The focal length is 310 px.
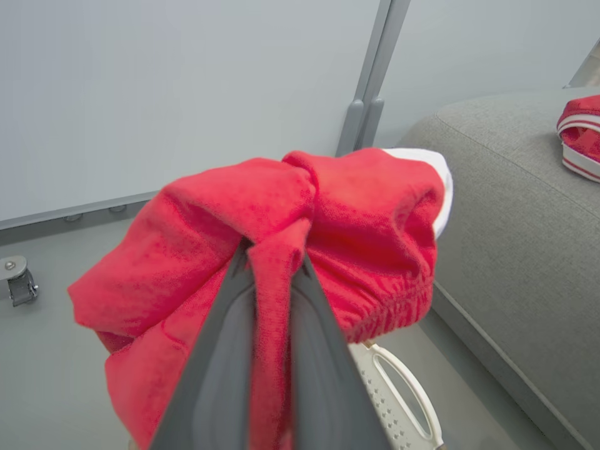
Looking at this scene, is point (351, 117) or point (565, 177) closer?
point (565, 177)

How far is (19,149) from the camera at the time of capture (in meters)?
0.43

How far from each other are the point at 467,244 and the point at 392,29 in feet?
1.59

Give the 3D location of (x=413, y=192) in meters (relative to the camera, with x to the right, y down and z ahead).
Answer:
(0.039, -0.011, 0.112)

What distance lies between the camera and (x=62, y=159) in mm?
477

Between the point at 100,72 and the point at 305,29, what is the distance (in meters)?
0.36

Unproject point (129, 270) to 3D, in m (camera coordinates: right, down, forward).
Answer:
(-0.059, 0.016, 0.101)

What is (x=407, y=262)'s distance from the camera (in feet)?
0.35

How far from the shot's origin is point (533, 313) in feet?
1.35

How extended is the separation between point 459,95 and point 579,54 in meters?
0.56

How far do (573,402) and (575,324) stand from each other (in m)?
0.10

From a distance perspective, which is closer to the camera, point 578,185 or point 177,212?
point 177,212

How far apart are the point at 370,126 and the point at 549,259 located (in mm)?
519

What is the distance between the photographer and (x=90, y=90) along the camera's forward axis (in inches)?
17.06

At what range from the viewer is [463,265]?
18.72 inches

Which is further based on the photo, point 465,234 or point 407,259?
point 465,234

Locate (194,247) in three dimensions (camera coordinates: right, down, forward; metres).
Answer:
(-0.034, 0.007, 0.097)

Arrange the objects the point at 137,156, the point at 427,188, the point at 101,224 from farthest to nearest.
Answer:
the point at 101,224 → the point at 137,156 → the point at 427,188

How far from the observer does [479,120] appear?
18.76 inches

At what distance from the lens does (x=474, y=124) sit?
0.47 metres

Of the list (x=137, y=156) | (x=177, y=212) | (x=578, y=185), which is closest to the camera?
(x=177, y=212)

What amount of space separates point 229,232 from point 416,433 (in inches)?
14.77

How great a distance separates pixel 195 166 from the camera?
625mm
